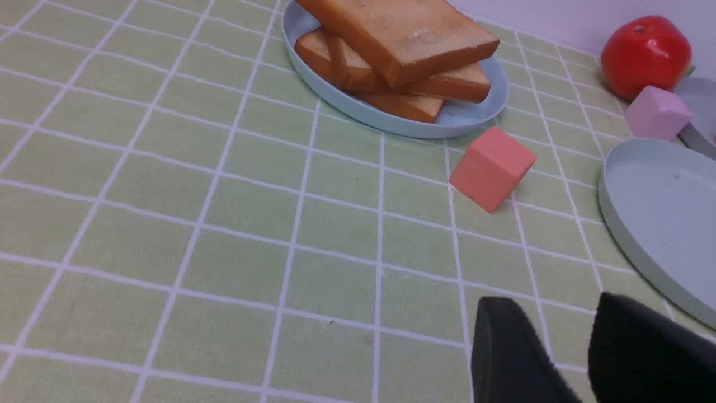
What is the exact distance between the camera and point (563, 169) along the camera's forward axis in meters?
0.387

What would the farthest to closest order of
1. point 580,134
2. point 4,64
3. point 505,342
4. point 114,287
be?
point 580,134
point 4,64
point 114,287
point 505,342

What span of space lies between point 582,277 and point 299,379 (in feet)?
0.626

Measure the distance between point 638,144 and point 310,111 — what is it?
271 millimetres

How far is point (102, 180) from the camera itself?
0.842 feet

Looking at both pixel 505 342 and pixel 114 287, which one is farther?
pixel 114 287

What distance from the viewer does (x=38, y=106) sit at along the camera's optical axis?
0.276 m

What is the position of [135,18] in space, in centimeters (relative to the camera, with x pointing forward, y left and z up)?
(35.7, 15.9, 13.3)

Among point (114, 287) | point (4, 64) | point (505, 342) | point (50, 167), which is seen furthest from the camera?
point (4, 64)

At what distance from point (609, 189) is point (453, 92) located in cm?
13.9

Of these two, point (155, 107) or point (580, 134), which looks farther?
point (580, 134)

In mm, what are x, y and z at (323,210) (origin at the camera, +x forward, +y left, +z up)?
(287, 22, -1)

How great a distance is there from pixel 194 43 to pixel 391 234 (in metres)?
0.200

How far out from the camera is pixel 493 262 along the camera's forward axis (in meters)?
0.299

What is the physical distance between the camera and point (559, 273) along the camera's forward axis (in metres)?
0.309

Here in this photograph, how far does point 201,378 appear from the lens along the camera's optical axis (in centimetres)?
20.7

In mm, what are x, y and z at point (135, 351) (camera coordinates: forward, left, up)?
(206, 92, -58)

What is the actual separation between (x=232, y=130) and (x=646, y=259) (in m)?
0.270

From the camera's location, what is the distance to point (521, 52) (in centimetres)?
50.7

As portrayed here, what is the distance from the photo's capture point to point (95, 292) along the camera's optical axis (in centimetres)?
21.7

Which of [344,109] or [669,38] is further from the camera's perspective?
[669,38]

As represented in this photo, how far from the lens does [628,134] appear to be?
45.6 centimetres

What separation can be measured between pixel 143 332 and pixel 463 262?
0.561 ft
